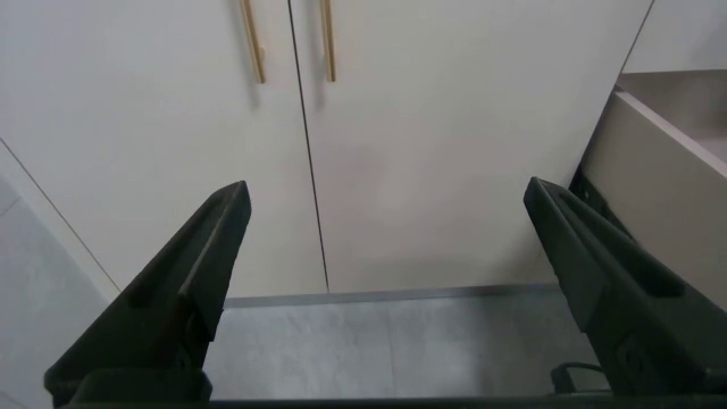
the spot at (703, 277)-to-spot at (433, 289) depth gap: 15.2 in
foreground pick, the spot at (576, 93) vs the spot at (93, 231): the spot at (576, 93)
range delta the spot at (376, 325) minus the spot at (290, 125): 11.7 in
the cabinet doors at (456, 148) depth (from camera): 20.4 in
